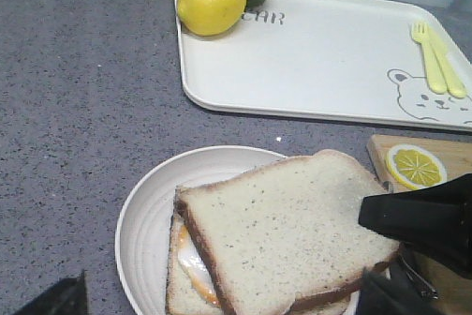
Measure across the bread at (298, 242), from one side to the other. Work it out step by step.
Physical span ~ 10.9 cm
Opposite edges: (263, 166), (327, 303)
Span in pixels = sqrt((327 - 263)**2 + (303 - 166)**2) = 151 px
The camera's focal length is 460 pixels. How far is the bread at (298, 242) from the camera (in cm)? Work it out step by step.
Distance = focal length * physical span / span in pixels = 460 * 10.9 / 151 = 33.2 cm
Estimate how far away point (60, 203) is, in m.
0.34
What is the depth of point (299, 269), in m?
0.30
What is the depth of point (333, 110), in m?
0.48
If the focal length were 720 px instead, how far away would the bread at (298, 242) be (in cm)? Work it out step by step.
Distance = focal length * physical span / span in pixels = 720 * 10.9 / 151 = 52.0 cm
